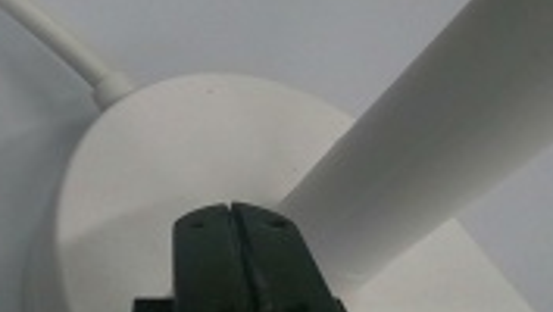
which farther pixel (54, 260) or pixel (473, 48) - pixel (54, 260)
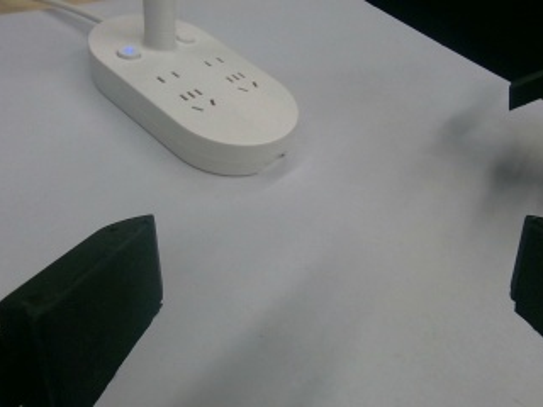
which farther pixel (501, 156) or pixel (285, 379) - pixel (501, 156)
